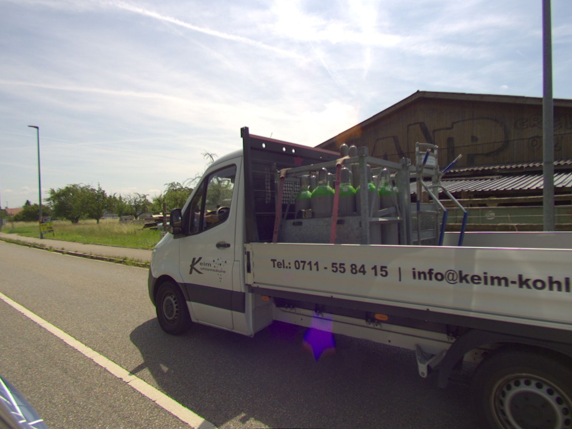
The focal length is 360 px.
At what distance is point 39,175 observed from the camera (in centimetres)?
2667

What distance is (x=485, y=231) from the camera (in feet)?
7.76

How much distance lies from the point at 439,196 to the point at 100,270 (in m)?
10.9

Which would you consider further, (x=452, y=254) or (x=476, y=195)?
(x=476, y=195)

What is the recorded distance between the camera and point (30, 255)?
16.2m

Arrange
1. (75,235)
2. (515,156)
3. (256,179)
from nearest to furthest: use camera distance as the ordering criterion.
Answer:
(515,156) → (256,179) → (75,235)

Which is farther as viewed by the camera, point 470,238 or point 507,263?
point 470,238

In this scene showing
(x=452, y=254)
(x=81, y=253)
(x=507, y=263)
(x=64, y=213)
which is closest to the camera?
(x=507, y=263)

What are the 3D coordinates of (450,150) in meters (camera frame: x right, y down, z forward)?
(1.17, -0.44, 2.50)

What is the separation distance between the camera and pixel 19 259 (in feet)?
48.6

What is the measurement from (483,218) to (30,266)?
1421 centimetres

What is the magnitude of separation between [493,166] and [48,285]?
9418 mm

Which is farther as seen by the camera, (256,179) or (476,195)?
(256,179)

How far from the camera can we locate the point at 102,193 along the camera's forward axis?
54.0m

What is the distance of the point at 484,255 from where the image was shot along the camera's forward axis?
6.83 ft

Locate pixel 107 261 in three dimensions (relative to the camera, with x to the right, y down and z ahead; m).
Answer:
(-6.32, 1.61, 12.72)

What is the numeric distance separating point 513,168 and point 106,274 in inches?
394

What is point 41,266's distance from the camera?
40.1 feet

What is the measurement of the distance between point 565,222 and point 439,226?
39.6 inches

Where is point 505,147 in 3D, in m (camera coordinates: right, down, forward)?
(1.64, -0.49, 2.65)

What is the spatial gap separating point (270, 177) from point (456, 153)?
165cm

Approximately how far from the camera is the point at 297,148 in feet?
10.6

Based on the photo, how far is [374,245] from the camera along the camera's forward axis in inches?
112
